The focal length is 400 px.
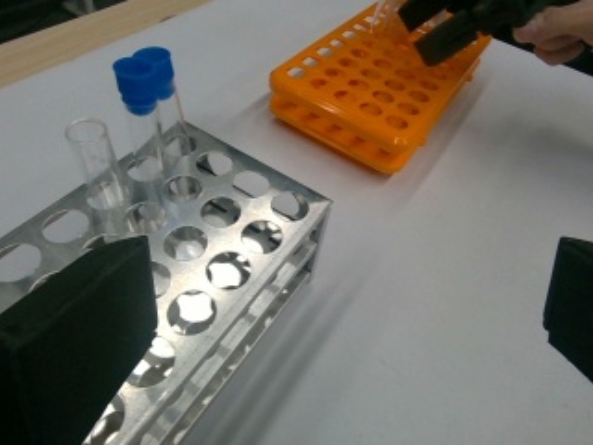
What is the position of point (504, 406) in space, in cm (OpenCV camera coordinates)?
(11.9, 10.5, 22.3)

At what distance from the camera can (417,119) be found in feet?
0.99

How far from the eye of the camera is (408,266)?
0.906 feet

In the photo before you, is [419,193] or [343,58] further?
[343,58]

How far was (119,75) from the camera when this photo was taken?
162 mm

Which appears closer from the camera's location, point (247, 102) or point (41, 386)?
point (41, 386)

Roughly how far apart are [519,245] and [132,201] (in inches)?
10.66

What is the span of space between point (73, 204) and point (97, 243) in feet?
0.08

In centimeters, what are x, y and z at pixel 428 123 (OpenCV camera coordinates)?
(10.6, -7.9, 31.5)

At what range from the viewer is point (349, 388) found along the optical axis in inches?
8.69

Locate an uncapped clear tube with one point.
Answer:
[95,167]

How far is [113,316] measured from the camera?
0.241 ft

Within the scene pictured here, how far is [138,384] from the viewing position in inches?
5.55

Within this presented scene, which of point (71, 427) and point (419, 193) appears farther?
point (419, 193)

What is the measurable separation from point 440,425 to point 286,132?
0.24 metres

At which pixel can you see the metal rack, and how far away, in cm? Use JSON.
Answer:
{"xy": [227, 269], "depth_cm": 17.5}

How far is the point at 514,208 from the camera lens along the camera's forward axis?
1.056 feet

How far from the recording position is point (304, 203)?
0.21 m

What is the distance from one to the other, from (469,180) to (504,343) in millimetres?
144
